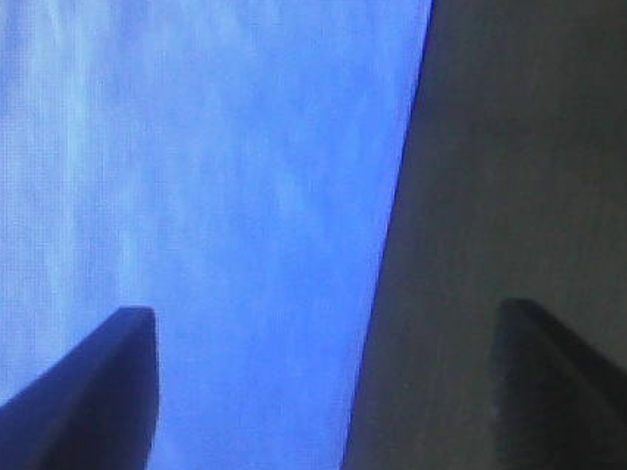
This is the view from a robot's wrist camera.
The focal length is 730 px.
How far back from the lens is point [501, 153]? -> approximately 30.1 cm
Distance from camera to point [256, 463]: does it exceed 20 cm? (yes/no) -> yes
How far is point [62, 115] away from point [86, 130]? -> approximately 1.4 cm
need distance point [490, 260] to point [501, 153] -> approximately 4.6 cm
